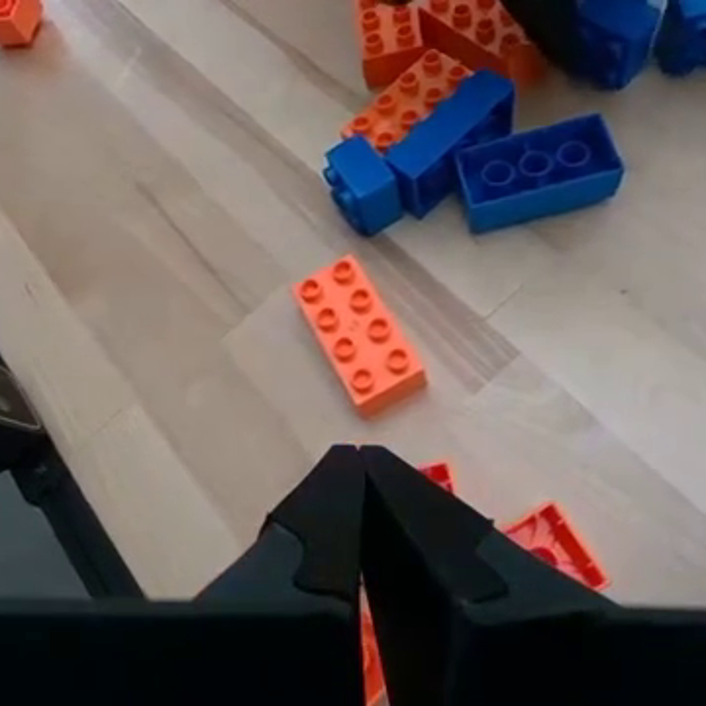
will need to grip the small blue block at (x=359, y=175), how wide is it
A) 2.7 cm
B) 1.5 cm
A)
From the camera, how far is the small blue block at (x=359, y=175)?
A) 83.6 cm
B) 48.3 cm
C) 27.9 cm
C)
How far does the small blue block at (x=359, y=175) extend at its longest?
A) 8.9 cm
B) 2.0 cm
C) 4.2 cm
C)
